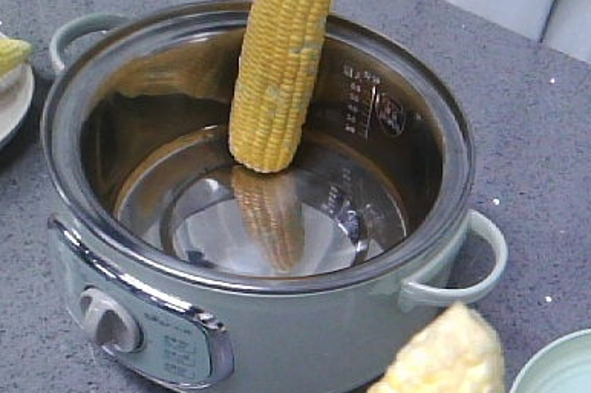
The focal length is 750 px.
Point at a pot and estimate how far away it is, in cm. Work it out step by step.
Pixel: (228, 309)
Opposite edges: (51, 218), (469, 186)
Size in the image = √((469 − 51)² + (218 − 186)²) = 419 px
Physical size ≈ 22.5 cm
Depth = focal length × physical size / size in the image = 750 × 22.5 / 419 = 40.3 cm
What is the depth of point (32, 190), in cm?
54.7
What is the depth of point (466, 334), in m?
0.116
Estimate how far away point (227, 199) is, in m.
0.516
